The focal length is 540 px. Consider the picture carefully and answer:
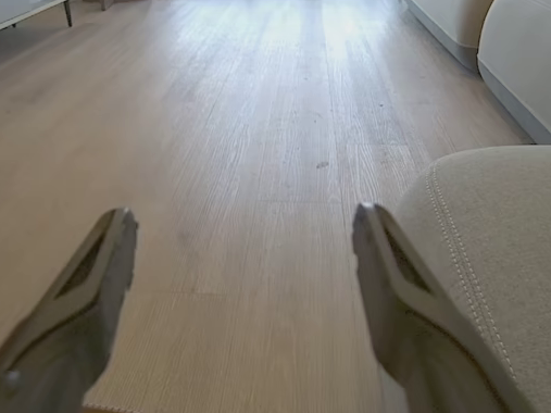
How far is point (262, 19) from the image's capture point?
2.628 meters

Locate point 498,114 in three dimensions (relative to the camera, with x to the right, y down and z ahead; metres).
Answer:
(0.615, -0.255, 1.512)

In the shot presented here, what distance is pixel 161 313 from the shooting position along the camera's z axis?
863mm

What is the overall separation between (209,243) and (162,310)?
0.185 metres

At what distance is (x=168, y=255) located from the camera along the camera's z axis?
3.236ft

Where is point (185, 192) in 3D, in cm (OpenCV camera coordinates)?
(-19.8, -2.9, 118.0)

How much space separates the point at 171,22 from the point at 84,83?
36.31 inches

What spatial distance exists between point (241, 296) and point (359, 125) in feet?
2.398

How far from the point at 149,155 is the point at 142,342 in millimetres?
625

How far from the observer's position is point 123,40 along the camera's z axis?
231.2 centimetres

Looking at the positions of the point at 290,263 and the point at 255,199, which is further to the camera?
the point at 255,199

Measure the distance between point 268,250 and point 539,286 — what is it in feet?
2.169

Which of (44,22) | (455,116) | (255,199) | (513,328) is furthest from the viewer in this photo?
(44,22)

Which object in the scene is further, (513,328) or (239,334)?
(239,334)

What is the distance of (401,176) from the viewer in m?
1.228

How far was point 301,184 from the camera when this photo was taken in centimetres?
121.1

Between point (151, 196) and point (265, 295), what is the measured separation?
1.310ft

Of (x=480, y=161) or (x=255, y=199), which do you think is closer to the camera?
(x=480, y=161)

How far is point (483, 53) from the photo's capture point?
1583mm

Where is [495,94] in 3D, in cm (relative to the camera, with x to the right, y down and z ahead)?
(61.1, -31.4, 151.6)

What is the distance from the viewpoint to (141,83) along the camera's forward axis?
182.3cm

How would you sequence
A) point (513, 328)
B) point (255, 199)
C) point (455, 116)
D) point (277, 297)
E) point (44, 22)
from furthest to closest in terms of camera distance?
point (44, 22) > point (455, 116) > point (255, 199) > point (277, 297) > point (513, 328)

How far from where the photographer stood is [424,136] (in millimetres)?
1410
